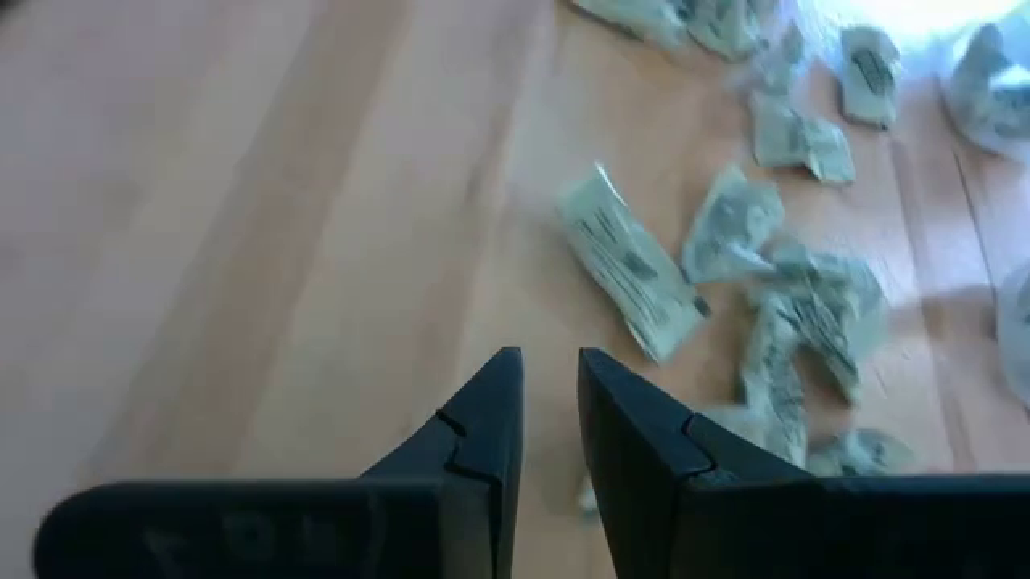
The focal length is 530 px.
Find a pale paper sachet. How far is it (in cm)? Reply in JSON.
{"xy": [628, 262], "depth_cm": 16.3}
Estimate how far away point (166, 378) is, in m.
0.117
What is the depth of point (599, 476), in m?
0.090
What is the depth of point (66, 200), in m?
0.125
